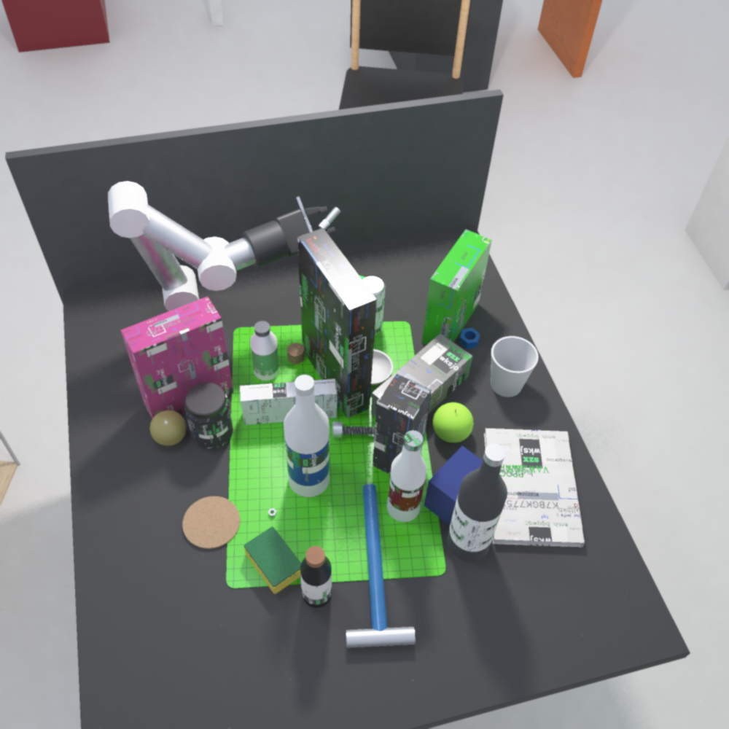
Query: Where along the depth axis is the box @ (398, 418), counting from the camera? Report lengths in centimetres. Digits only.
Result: 135
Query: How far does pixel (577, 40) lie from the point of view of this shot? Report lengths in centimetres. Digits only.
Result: 372
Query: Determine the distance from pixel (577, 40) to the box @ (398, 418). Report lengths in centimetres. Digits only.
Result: 301
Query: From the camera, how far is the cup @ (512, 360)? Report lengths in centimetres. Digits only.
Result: 163
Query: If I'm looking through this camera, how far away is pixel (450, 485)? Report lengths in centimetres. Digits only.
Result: 139
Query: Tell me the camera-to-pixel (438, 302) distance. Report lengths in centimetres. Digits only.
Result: 159
